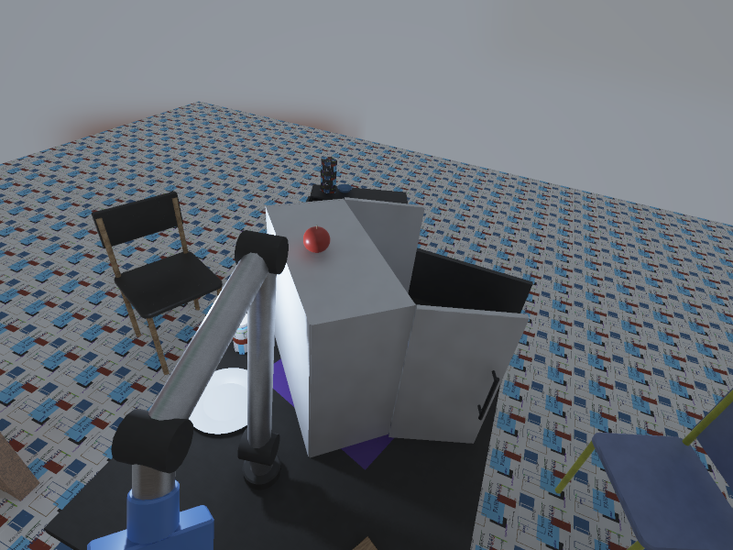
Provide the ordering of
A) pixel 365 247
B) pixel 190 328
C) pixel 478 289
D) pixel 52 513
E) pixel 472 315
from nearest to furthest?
1. pixel 472 315
2. pixel 365 247
3. pixel 478 289
4. pixel 52 513
5. pixel 190 328

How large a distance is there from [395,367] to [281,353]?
47.3 centimetres

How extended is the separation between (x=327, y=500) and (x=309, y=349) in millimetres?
434

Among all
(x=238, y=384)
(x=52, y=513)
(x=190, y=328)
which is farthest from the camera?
(x=190, y=328)

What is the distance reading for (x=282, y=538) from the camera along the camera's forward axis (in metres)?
0.944

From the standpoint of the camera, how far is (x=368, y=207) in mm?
1249

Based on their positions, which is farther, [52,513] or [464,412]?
[52,513]

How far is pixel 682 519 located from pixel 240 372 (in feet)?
5.382

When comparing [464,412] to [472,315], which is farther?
[464,412]

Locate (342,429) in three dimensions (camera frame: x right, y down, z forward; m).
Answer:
(-0.063, 0.399, 1.073)

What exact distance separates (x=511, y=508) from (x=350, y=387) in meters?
1.436

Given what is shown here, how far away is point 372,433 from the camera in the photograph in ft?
3.738

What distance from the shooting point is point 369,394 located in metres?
1.021

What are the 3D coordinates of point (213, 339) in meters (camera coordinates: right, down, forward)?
(-0.239, 0.100, 0.646)

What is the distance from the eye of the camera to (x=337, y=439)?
3.590 ft

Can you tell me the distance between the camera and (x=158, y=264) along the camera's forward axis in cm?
237.8

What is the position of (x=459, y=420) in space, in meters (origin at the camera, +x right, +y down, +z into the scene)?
(0.248, 0.387, 1.108)

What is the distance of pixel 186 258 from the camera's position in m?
2.449

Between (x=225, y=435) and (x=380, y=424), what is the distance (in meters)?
0.422

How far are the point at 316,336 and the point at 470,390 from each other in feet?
1.445

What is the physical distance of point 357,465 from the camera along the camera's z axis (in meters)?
1.096

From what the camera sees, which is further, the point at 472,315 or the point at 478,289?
the point at 478,289

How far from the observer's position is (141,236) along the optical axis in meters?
2.249
